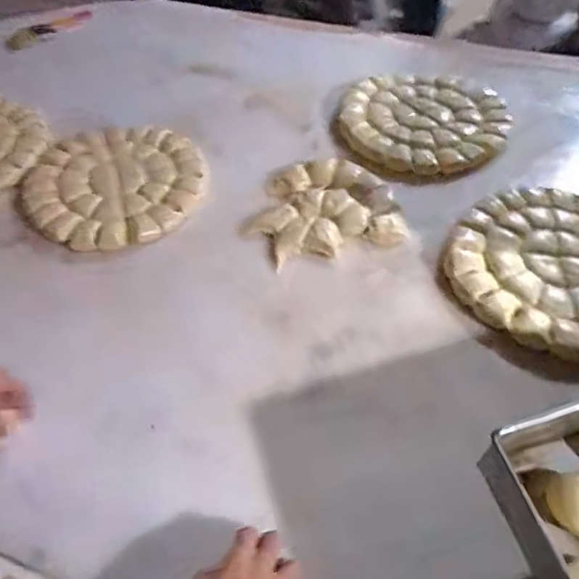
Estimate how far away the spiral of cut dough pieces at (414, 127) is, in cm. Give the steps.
Endpoints: (336, 119), (512, 126)
Real size ≈ 31.6 cm
Size in the image = √((512 − 336)² + (126 − 119)²) = 176 px
Focal length ≈ 530 px
Distance = focal length × real size ÷ size in the image = 530 × 31.6 ÷ 176 = 95.2 cm
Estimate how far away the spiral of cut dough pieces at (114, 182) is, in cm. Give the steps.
Endpoints: (19, 204), (208, 170)
Real size ≈ 31.4 cm
Size in the image = √((208 − 19)² + (204 − 170)²) = 192 px
Distance = focal length × real size ÷ size in the image = 530 × 31.4 ÷ 192 = 86.7 cm
